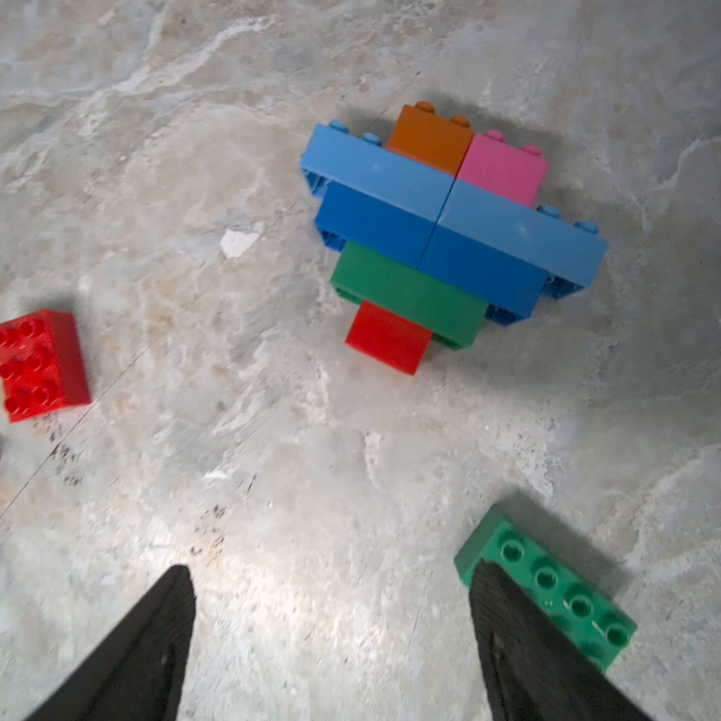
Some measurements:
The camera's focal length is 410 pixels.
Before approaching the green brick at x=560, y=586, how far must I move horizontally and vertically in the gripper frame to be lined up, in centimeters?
9.7 cm right / 6.4 cm down.
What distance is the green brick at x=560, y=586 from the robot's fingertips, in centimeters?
12.6 cm.
